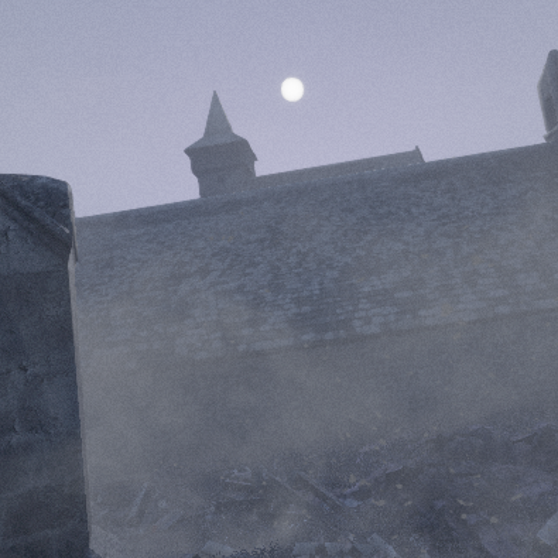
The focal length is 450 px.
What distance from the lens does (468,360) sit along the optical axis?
12.2m

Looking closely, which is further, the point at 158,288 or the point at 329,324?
the point at 158,288

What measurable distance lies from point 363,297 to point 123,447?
312 inches

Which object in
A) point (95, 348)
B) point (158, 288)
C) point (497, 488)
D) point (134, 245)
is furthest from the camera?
point (134, 245)

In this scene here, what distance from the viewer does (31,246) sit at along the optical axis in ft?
12.2

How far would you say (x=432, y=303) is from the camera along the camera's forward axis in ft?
42.0

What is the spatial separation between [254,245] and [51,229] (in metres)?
13.1

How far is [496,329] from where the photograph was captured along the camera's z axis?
1212 centimetres

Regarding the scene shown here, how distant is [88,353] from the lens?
14298 millimetres

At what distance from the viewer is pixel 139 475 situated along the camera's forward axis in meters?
13.5

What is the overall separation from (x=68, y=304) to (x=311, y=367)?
9.71 meters

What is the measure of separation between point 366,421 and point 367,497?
367cm

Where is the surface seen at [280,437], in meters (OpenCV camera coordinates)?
(0.12, 4.29, 12.94)

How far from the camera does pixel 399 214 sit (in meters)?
16.3

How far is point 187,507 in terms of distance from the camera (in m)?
10.5

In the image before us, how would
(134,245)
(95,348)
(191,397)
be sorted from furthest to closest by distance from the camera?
(134,245), (95,348), (191,397)

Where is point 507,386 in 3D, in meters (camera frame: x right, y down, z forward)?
(6.29, 2.92, 12.04)

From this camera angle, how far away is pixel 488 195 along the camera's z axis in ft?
52.5

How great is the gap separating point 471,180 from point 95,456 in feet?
51.9

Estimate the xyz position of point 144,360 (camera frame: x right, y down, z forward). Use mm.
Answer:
(-3704, 2249, 13571)

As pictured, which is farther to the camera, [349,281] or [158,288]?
[158,288]

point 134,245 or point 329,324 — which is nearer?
point 329,324

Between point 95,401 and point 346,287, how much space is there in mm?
7881
